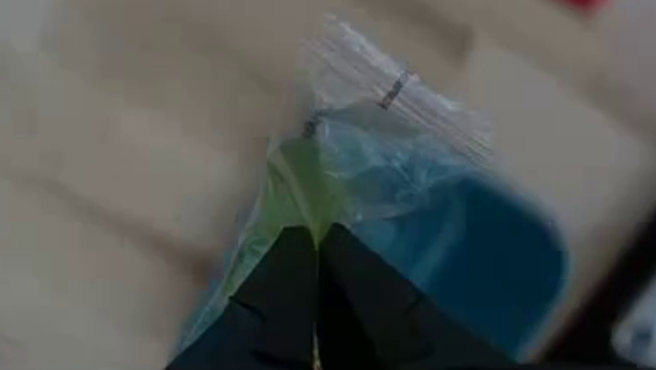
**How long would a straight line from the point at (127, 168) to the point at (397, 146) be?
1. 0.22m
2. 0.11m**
2

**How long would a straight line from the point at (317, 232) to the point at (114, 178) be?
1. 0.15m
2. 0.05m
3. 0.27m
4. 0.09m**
1

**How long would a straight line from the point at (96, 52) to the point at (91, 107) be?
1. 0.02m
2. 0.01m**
1

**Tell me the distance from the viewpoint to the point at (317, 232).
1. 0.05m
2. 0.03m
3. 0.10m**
3

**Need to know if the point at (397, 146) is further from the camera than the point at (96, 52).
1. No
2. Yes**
2

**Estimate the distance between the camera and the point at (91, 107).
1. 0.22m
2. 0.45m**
1

